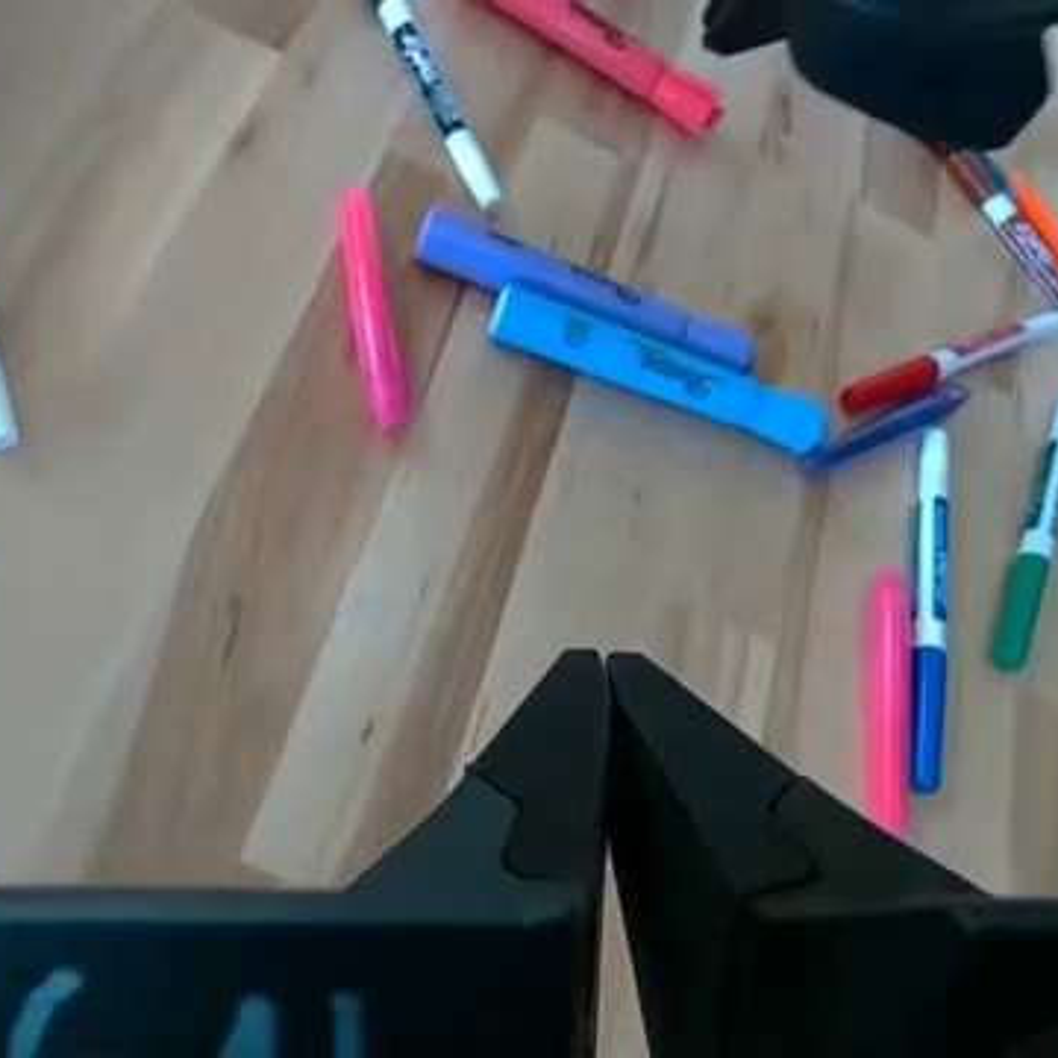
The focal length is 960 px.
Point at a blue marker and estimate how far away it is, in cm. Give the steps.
Position in the image: (545, 327)
Edges: (494, 308), (824, 434)
Apparent span = sqrt((824 - 494)^2 + (434 - 308)^2) = 353 px
Real span: about 12.0 cm
Distance from the camera = focal length * real span / apparent span = 960 * 12.0 / 353 = 32.6 cm
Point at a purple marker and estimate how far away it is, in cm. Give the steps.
Position in the image: (468, 251)
Edges: (422, 232), (750, 364)
Apparent span = sqrt((750 - 422)^2 + (364 - 232)^2) = 354 px
Real span: about 11.8 cm
Distance from the camera = focal length * real span / apparent span = 960 * 11.8 / 354 = 32.0 cm
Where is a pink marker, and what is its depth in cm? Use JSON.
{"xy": [377, 342], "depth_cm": 28.6}
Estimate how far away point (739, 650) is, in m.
0.30
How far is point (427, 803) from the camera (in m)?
0.25
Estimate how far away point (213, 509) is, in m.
0.26
